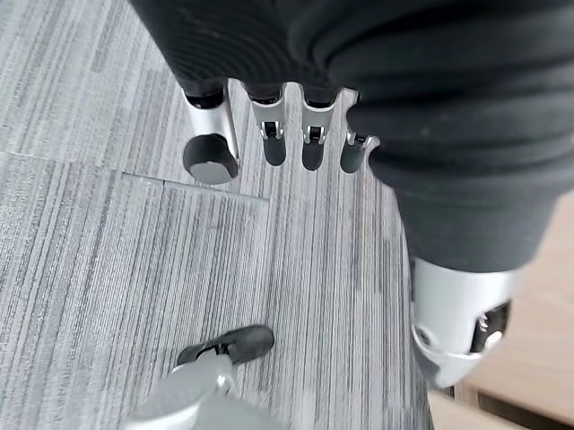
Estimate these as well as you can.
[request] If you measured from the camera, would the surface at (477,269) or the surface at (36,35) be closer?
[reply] The surface at (477,269)
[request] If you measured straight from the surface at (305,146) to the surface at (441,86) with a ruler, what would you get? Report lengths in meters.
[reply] 0.136m
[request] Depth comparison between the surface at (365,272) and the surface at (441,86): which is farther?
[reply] The surface at (365,272)
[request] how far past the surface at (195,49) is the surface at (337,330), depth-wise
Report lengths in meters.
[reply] 0.576m
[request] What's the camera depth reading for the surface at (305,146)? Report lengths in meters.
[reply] 0.181m
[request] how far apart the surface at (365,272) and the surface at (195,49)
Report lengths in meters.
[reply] 0.676m
